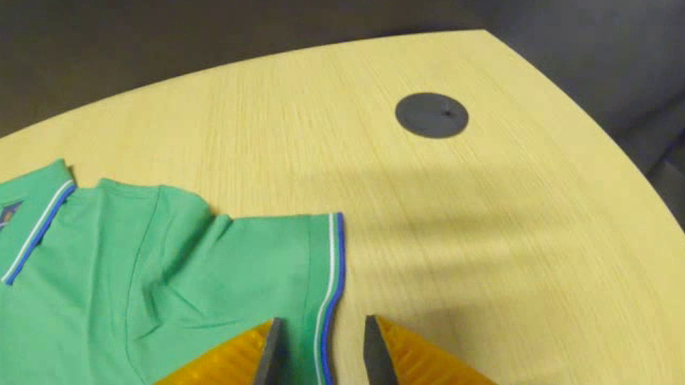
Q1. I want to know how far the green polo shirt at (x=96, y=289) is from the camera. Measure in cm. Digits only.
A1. 15.1

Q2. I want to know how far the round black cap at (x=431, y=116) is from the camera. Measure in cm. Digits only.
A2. 23.7

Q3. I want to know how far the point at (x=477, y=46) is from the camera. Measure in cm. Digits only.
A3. 30.8

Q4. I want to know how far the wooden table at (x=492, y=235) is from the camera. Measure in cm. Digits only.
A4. 17.0

